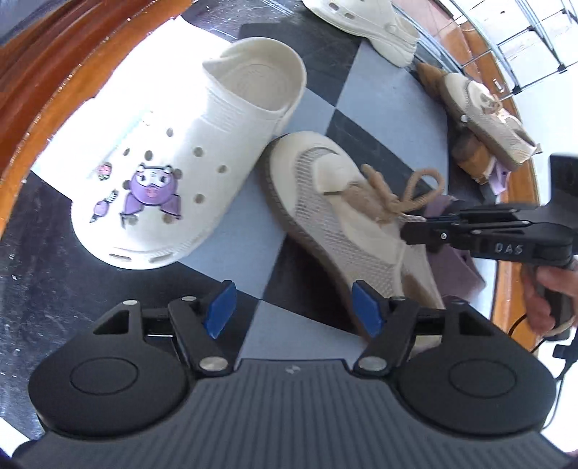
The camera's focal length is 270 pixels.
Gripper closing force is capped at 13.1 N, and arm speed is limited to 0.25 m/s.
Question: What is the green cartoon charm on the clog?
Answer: The cartoon charm on the clog is purple, not green.

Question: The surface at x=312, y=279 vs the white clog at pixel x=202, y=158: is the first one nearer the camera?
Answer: nope

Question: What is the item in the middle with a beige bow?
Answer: Shoe

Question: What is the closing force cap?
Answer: 13.1 N

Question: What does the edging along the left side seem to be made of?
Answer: It seems to be made of polished brown wood.

